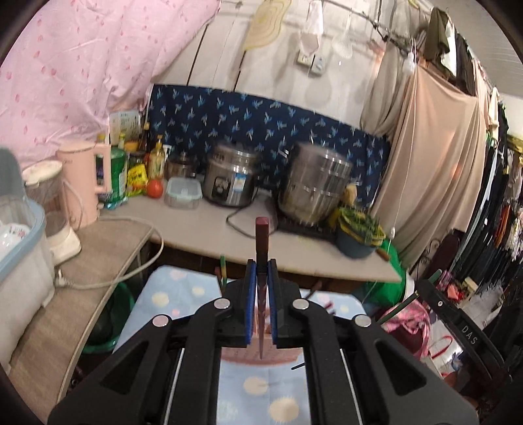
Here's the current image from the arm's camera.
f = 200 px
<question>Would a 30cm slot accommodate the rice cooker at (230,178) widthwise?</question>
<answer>Yes.</answer>
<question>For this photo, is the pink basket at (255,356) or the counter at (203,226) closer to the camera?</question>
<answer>The pink basket.</answer>
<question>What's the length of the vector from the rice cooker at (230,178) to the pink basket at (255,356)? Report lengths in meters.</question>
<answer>About 0.651m.</answer>
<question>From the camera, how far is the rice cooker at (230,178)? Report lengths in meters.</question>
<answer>About 0.806m.</answer>
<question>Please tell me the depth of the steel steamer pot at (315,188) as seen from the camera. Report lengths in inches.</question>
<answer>About 29.7in.</answer>
